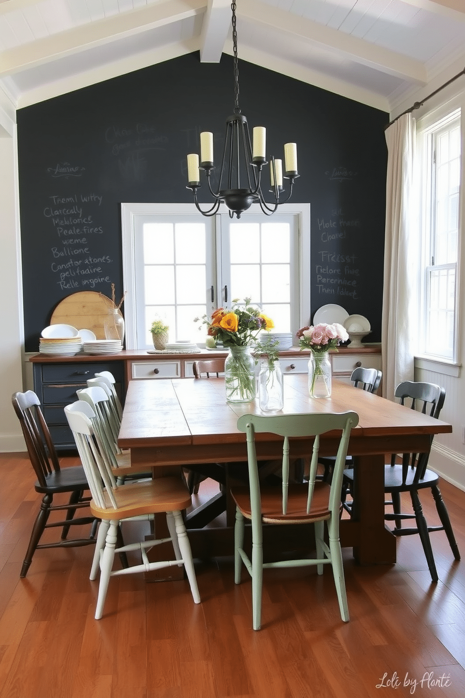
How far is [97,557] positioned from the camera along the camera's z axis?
9.18 ft

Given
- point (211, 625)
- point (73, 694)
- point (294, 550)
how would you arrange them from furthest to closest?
point (294, 550)
point (211, 625)
point (73, 694)

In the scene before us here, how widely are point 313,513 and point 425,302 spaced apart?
118 inches

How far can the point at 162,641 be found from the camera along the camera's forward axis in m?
2.36

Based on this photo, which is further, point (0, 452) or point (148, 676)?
point (0, 452)

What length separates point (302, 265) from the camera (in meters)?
5.75

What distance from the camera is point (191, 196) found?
564 cm

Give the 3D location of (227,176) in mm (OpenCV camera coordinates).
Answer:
(-44, -1547, 5699)

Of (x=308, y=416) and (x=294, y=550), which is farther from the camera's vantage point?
(x=294, y=550)

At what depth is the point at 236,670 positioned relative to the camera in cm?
216

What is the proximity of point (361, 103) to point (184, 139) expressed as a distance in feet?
5.28

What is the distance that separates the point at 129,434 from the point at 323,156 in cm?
399

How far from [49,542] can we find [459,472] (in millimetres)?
2694

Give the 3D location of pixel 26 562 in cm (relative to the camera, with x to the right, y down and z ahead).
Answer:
(-97, 101, 300)

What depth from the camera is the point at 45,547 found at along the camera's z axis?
3.07 meters

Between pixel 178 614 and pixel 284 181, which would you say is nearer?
pixel 178 614

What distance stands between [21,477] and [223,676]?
3.00 meters

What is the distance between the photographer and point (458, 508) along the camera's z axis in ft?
12.6

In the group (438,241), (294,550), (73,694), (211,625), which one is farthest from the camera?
(438,241)

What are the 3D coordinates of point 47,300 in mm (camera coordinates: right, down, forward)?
(-1627, -423, 5598)

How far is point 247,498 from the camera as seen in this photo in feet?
8.76

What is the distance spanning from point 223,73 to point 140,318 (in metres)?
2.28

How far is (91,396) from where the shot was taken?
3.10 meters
